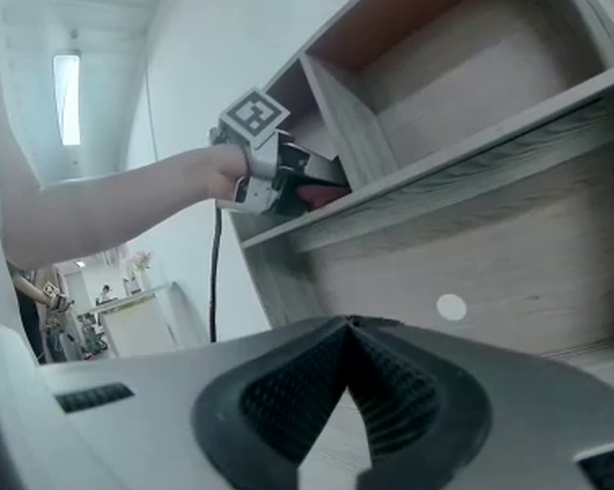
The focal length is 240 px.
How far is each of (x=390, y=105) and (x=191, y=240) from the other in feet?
3.614

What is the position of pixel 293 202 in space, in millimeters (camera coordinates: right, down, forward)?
(-19, -59, 344)

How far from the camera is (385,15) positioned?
0.723 feet

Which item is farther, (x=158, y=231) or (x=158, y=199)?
(x=158, y=231)

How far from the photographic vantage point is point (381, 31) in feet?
0.828

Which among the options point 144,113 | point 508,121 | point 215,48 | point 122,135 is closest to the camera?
point 508,121

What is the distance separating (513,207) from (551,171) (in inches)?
2.74

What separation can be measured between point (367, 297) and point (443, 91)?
0.394m

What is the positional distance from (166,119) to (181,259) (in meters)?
0.759

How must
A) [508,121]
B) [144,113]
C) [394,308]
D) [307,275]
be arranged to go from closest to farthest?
[508,121], [394,308], [307,275], [144,113]

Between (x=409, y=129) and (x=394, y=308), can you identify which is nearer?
(x=409, y=129)

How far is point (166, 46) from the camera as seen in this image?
100.3 cm

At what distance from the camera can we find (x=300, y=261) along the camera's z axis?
585 mm

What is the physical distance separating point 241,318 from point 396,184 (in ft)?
2.915

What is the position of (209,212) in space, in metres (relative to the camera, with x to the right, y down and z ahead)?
(-0.387, -0.119, 0.954)

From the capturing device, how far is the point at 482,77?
0.226 meters

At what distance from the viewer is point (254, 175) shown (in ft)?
0.941

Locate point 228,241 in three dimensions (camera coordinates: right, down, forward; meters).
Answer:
(-0.279, -0.007, 0.885)

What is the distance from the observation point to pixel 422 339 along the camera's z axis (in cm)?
8.4

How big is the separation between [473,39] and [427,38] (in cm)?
7.0

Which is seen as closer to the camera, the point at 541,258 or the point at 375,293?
the point at 541,258

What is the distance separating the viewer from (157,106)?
1.211m

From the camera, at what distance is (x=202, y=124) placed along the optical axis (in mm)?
827
